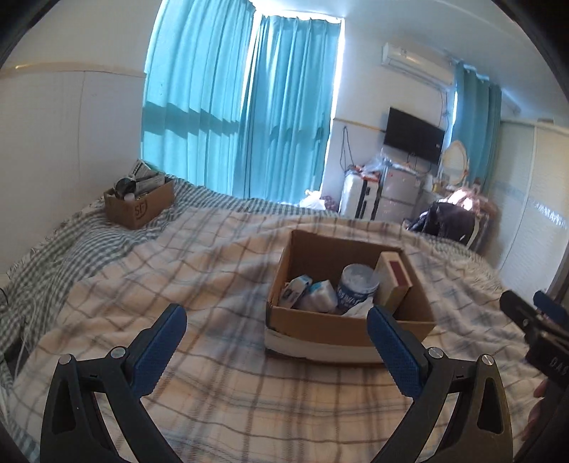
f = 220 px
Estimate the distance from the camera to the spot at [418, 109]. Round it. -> That's 166 cm.
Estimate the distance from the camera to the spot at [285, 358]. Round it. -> Depth: 28 cm.
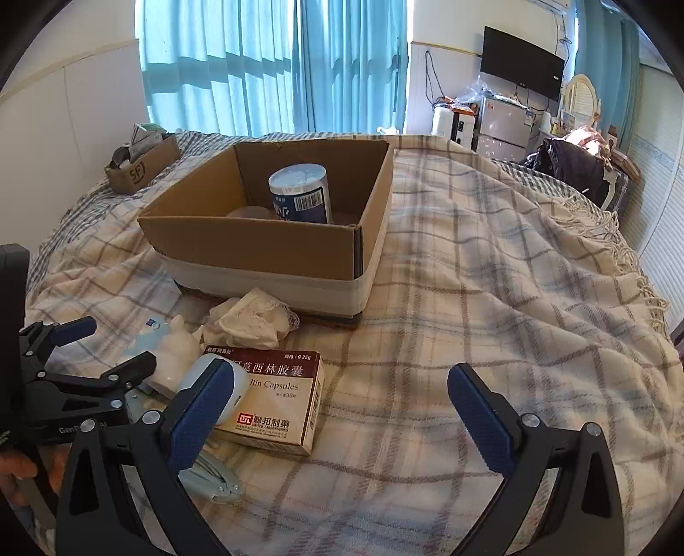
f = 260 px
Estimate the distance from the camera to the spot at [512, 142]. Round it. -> That's 139 cm.
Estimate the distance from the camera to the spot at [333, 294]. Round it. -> Depth: 20 cm.
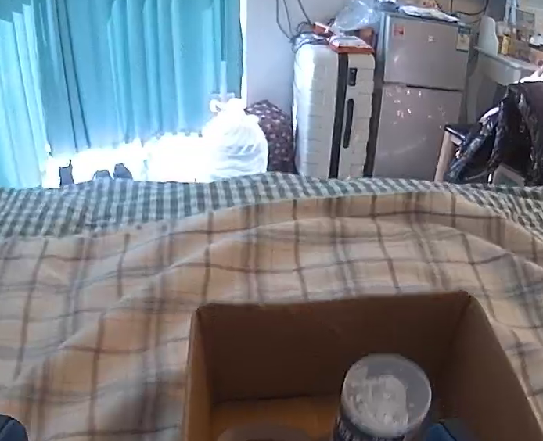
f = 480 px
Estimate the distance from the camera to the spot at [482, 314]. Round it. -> That's 33 cm.
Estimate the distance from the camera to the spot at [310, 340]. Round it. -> Depth: 36 cm.
